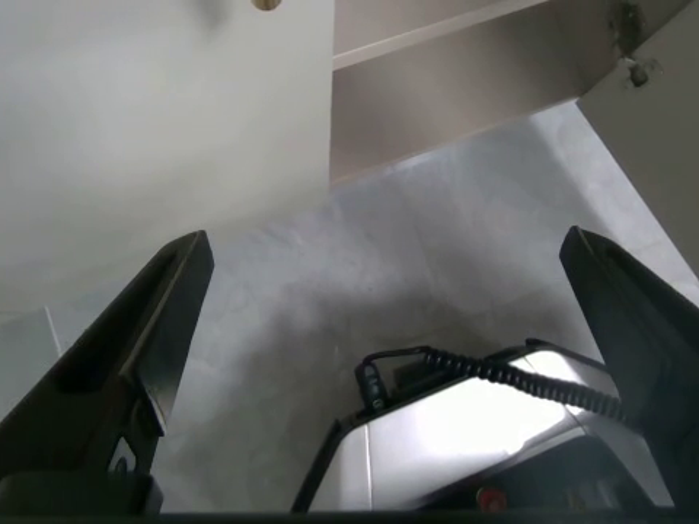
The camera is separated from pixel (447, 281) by 757 millimeters.
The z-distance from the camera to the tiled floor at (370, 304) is 744 millimeters.
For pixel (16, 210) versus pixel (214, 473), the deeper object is pixel (214, 473).
